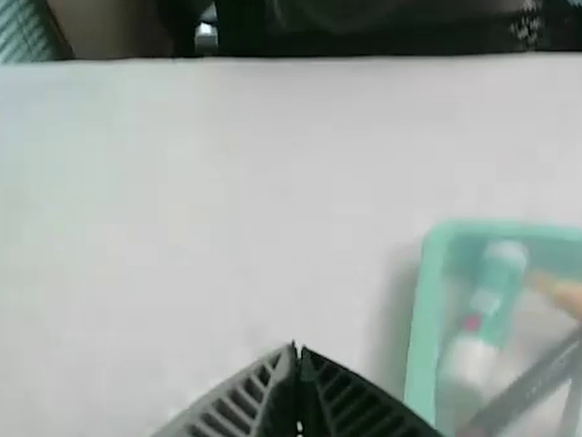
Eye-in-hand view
Camera-wise, the point at (357,83) or the dark pen near (530,386), which is closer?
The dark pen near (530,386)
Camera-wise, the point at (417,241) or the point at (314,180), which is closer?
The point at (417,241)
Camera-wise, the point at (163,40) or the point at (357,227), which is closer?
The point at (357,227)
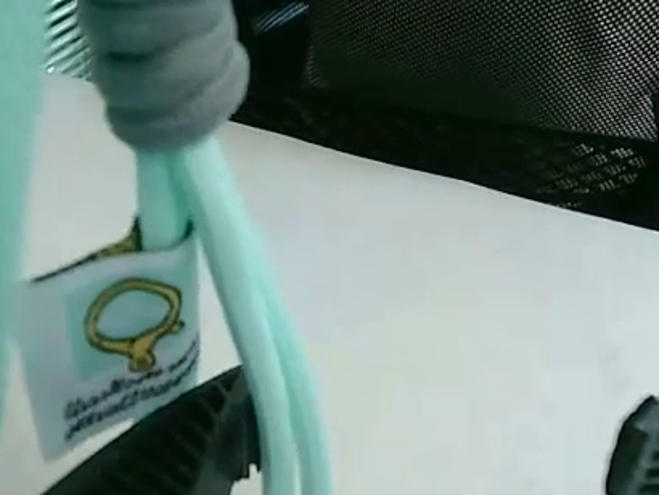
Camera-wise, the point at (383,184) or the white label near (114,341), which is closer?
The white label near (114,341)
Camera-wise, the point at (92,97) or the point at (180,466), which is closer?
The point at (180,466)
Camera-wise, the point at (558,490) or the point at (436,257), which is closer?
The point at (558,490)
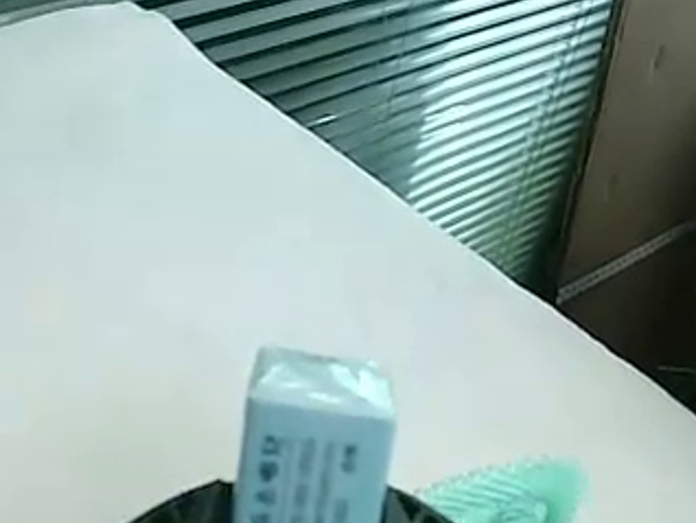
Camera-wise, the point at (160,208) or the point at (441,16), which is closer?
The point at (160,208)
Camera-wise, the point at (342,187) or the point at (567,281), which is closer?
The point at (342,187)
Camera-wise, the point at (152,329) or the point at (559,303), which is closer?
The point at (152,329)
